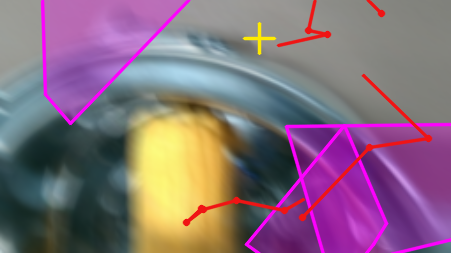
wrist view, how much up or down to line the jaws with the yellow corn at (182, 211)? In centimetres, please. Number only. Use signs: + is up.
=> 1.4
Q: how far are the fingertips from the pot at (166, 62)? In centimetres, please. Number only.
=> 7.6
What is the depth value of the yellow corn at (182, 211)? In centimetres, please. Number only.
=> 16.3
